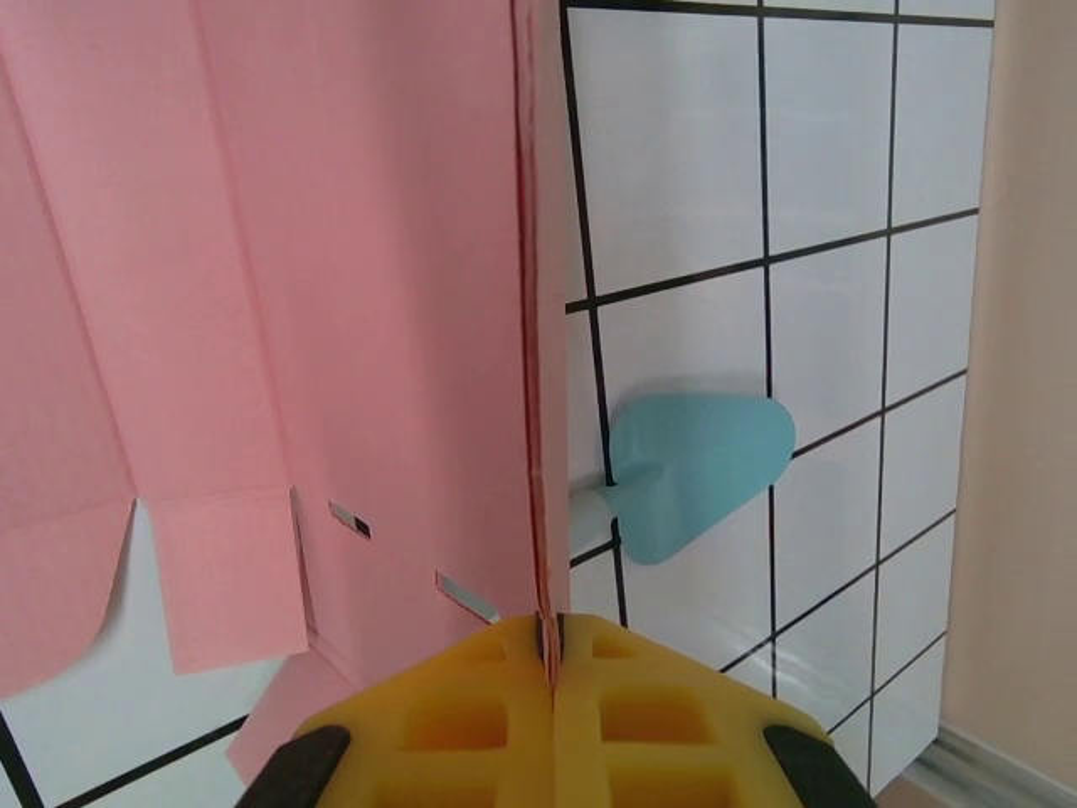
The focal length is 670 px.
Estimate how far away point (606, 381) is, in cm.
25.7
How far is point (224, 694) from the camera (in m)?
0.196
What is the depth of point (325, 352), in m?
0.156
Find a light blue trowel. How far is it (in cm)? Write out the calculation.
Position in the image: (699, 472)
Edges: (684, 391), (684, 547)
Span in the image = 547 - 391 = 156 px
Physical span: about 6.6 cm
Depth = focal length * physical span / span in the image = 670 * 6.6 / 156 = 28.3 cm
